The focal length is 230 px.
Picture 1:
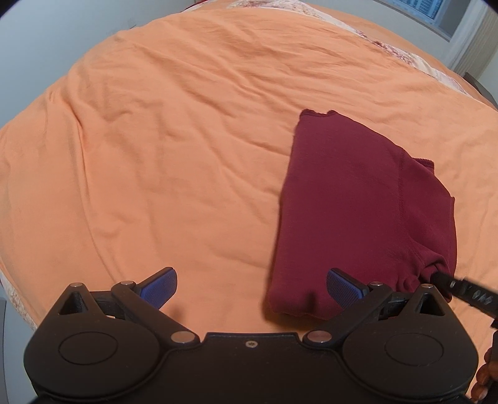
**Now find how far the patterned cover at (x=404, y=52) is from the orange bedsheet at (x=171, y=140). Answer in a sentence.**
It comes to 809 mm.

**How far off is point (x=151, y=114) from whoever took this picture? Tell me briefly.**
Close to 316 mm.

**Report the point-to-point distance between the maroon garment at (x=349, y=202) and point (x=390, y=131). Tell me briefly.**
About 213 mm.

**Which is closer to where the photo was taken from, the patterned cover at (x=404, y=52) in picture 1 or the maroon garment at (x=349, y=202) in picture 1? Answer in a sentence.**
Pretty sure it's the maroon garment.

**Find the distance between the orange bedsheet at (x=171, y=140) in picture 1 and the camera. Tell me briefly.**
Somewhere near 306 mm.

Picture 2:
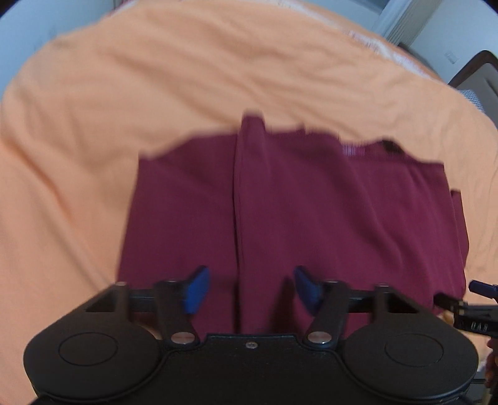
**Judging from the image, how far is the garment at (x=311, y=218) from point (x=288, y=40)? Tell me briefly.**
Estimated: 356 mm.

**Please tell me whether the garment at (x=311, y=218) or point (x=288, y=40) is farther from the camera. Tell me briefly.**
Point (x=288, y=40).

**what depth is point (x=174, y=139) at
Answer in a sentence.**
I'd say 232 mm.

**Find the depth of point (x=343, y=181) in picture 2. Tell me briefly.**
About 220 mm from the camera.

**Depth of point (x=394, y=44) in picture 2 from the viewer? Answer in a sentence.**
I'd estimate 1696 mm.

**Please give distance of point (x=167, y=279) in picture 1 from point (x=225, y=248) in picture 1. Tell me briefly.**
Straight line: 132 mm.

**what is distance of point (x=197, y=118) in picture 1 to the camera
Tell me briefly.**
Somewhere near 329 mm.

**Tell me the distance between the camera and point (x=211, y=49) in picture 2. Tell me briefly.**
Roughly 304 mm from the viewpoint.

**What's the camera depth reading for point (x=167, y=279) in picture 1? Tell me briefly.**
Around 127 mm.

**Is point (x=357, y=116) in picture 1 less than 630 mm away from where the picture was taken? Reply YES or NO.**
YES

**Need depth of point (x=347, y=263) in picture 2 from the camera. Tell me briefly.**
About 196 mm from the camera.

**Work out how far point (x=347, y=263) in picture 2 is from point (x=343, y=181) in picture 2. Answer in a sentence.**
It's about 80 mm.

